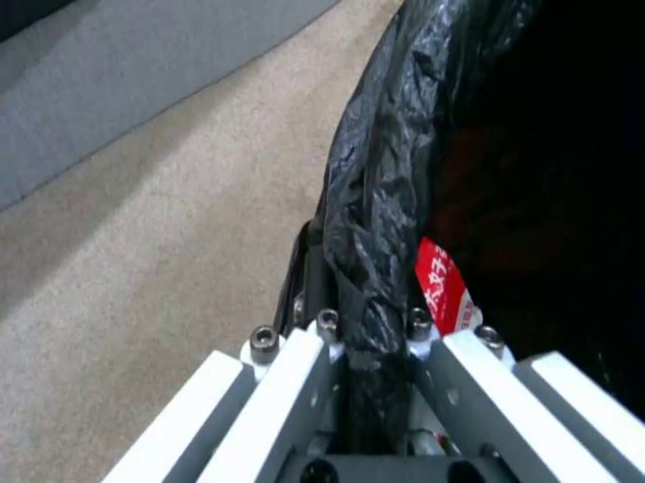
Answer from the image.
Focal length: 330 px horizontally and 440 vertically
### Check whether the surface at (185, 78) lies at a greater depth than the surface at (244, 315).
yes

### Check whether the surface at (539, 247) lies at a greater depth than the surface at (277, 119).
no

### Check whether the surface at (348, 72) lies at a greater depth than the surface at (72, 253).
yes

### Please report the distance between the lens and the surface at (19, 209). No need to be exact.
45 cm

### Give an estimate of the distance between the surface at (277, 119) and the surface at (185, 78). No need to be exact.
16 cm

